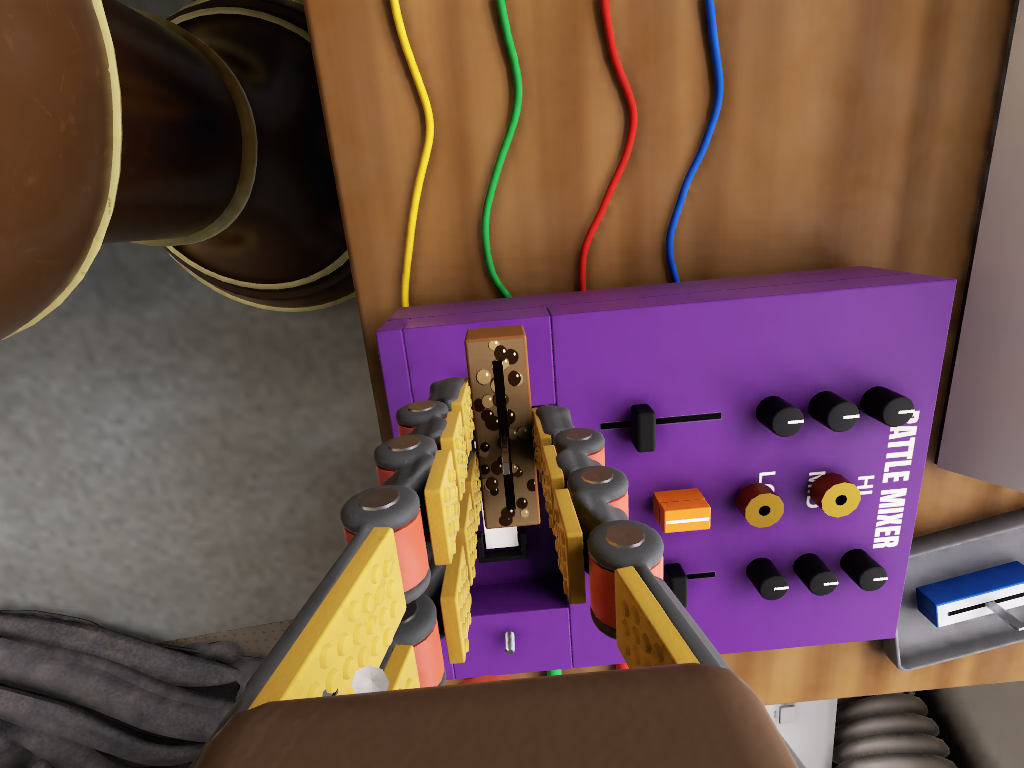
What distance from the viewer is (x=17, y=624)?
135.1cm

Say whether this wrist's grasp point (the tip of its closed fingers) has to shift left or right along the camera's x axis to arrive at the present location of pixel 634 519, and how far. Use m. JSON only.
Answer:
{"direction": "right", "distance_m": 0.064}

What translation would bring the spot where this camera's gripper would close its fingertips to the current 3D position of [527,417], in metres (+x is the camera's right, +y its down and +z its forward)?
(0.007, -0.012, 0.010)

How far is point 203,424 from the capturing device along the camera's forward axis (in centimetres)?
124.7

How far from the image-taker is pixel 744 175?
0.935ft

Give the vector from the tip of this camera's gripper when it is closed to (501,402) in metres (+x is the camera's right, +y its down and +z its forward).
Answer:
(-0.001, -0.017, 0.008)

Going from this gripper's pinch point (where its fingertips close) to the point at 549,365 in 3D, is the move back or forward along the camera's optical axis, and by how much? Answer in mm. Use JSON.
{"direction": "forward", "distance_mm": 74}

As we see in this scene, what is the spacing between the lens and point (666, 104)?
0.273 m

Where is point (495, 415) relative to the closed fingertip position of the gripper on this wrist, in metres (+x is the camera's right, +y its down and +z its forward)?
(-0.003, -0.013, 0.010)

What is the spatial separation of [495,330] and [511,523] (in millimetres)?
69

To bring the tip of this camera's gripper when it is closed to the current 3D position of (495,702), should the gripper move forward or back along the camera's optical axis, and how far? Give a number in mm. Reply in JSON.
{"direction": "back", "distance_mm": 138}

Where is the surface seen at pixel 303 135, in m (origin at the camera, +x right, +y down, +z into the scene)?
(-0.294, -0.350, 0.746)

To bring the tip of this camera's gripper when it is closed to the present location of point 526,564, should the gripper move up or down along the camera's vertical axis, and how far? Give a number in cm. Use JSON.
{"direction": "down", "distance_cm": 8.0}

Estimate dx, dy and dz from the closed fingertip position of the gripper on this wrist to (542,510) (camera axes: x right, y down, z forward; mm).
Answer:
(19, 46, 125)

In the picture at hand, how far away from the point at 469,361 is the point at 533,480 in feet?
0.157

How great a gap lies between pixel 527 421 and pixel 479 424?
0.016 metres

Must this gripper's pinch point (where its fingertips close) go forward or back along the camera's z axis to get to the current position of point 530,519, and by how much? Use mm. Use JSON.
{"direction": "forward", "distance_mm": 22}

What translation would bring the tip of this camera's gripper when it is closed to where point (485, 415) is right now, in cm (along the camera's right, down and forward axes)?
(-0.7, -1.3, 0.9)

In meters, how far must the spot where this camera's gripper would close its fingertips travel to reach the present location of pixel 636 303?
0.115

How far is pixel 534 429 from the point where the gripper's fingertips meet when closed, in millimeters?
13
